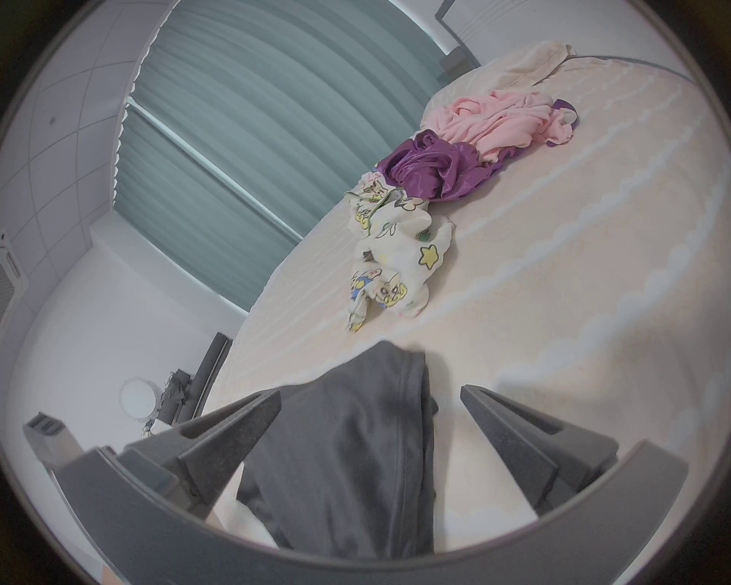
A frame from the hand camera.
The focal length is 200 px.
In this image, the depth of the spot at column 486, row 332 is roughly 12 cm.
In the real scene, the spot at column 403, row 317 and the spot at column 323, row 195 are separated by 151 cm, point to point.
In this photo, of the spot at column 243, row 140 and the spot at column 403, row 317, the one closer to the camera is the spot at column 403, row 317.
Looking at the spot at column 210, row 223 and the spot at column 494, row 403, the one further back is the spot at column 210, row 223.
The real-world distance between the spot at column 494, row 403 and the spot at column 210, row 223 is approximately 231 cm.
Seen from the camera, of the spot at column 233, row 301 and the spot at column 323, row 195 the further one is the spot at column 233, row 301.
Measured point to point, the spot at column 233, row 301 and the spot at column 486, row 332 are 290 cm apart.
